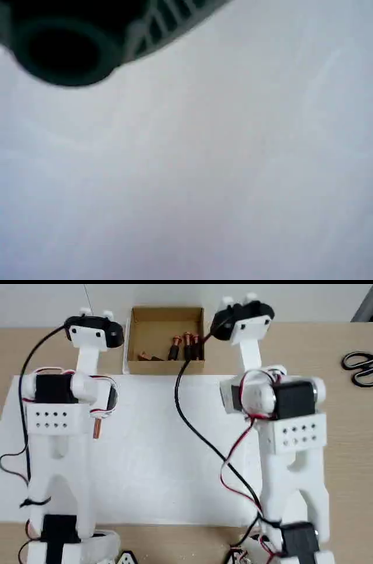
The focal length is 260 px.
From the camera, how far is the spot at (247, 231) in mm?

About 292 millimetres

Please compute the straight-line distance between the spot at (291, 248) and the spot at (210, 256). Measure in mm.

About 90 millimetres

Give the depth of the spot at (217, 235) relative to the camera. Measure in mm.

About 291 millimetres

How far is the spot at (217, 235) to the spot at (247, 231) in mm?

About 33 millimetres

Estimate depth: the spot at (291, 248). Measure in mm.

About 291 millimetres

